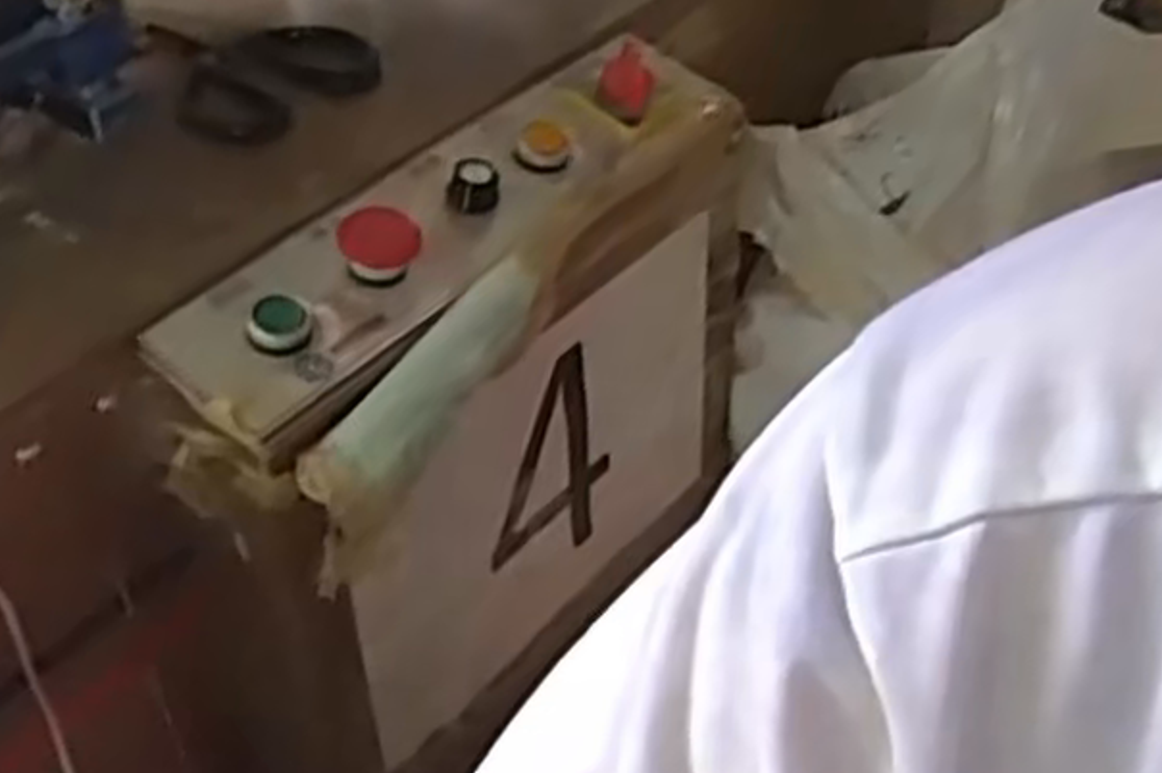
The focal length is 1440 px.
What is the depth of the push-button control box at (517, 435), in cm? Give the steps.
Edge pixels: (222, 432), (737, 100)
Actual span ≈ 30.3 cm
Span in pixels = √((737 − 222)² + (432 − 100)²) = 613 px
Depth = focal length × actual span ÷ span in pixels = 1440 × 30.3 ÷ 613 = 71.2 cm
